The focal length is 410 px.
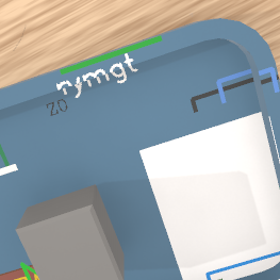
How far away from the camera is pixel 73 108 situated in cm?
14.4

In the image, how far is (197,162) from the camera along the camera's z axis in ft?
0.495

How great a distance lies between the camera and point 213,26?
13.1 cm

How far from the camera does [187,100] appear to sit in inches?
5.70

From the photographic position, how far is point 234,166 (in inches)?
5.98

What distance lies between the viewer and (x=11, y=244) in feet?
0.515

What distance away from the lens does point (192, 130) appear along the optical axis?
148mm

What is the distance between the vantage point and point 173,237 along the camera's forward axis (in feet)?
0.521
